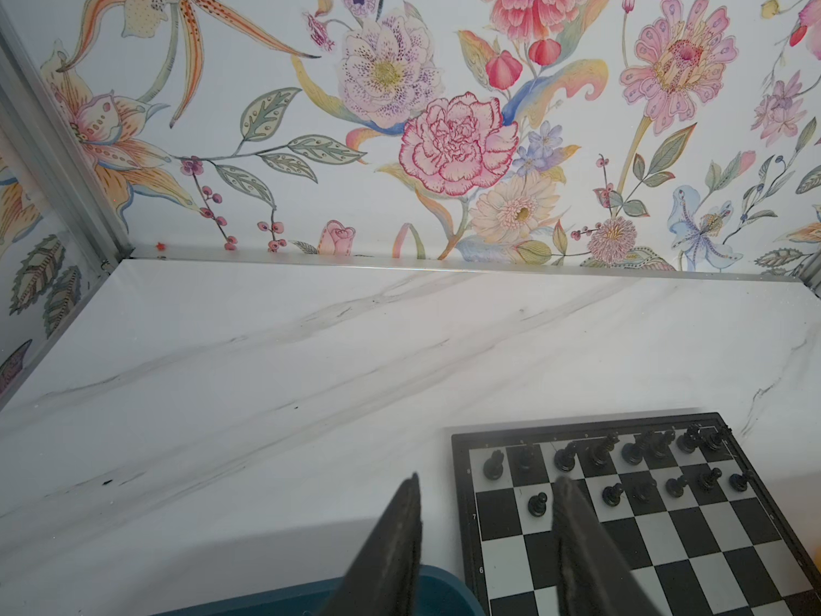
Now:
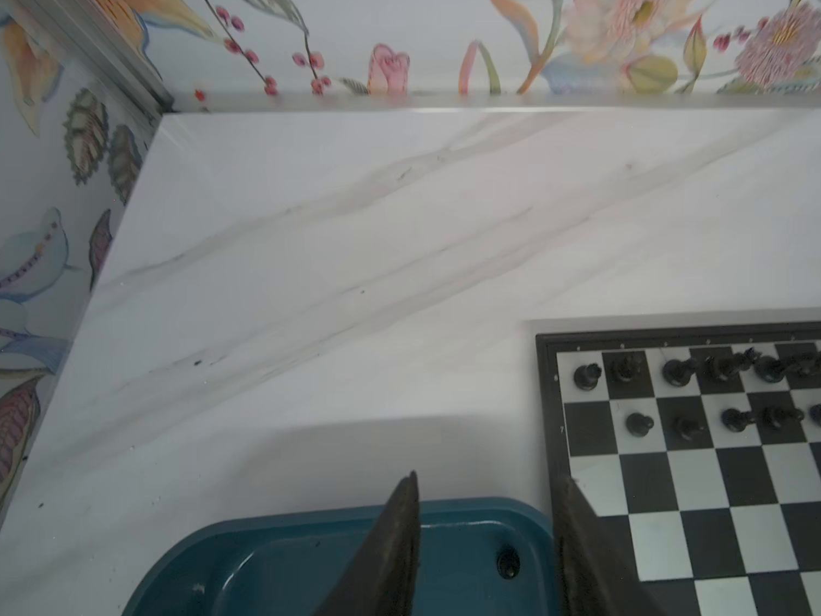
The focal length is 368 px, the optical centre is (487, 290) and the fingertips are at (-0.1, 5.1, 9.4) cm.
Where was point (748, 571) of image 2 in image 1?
out of view
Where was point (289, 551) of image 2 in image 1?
out of view
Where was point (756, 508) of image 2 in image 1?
[638, 571]
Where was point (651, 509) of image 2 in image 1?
[551, 584]
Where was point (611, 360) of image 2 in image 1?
[513, 453]
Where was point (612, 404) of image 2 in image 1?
[515, 490]
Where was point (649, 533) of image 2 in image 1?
[551, 607]
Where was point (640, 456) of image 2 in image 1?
[541, 534]
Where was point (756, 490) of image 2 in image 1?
[635, 556]
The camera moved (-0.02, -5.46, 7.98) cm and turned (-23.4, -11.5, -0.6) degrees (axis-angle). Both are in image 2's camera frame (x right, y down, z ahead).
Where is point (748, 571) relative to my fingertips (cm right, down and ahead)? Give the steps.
Match in image 1: out of view, so can't triangulate
Estimated depth ~ 24.0 cm
Right of the camera ~ 17.1 cm
Down from the camera ~ 17.2 cm
Offset = (right, down, depth) - fingertips = (17.1, 17.2, 24.0) - (-0.1, 5.1, 9.4) = (17.2, 12.1, 14.6) cm
Would closing now pinch that exact spot? no
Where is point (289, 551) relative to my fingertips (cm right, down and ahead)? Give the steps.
Match in image 1: out of view, so can't triangulate
Estimated depth ~ 25.3 cm
Right of the camera ~ -13.7 cm
Down from the camera ~ 16.8 cm
Offset = (right, down, depth) - fingertips = (-13.7, 16.8, 25.3) - (-0.1, 5.1, 9.4) = (-13.6, 11.7, 15.9) cm
Would closing now pinch that exact spot? no
